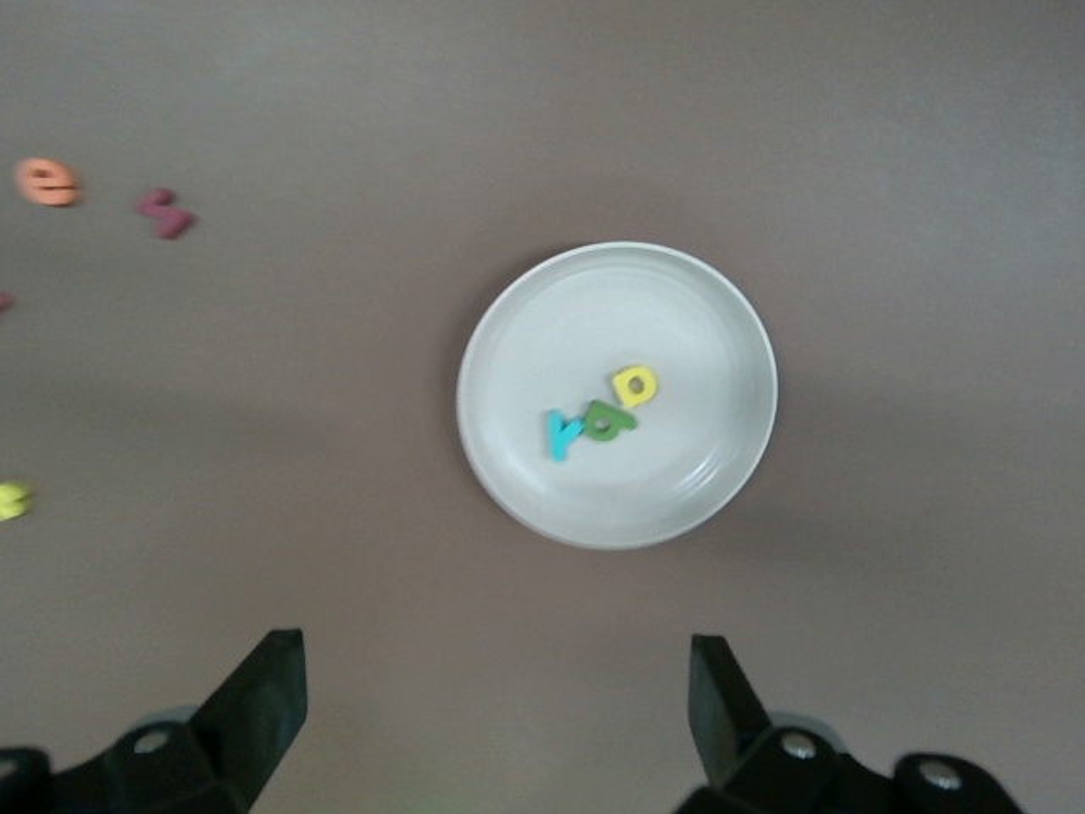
Do you know how wide the plate is? (in cm) Roughly is fine. 20
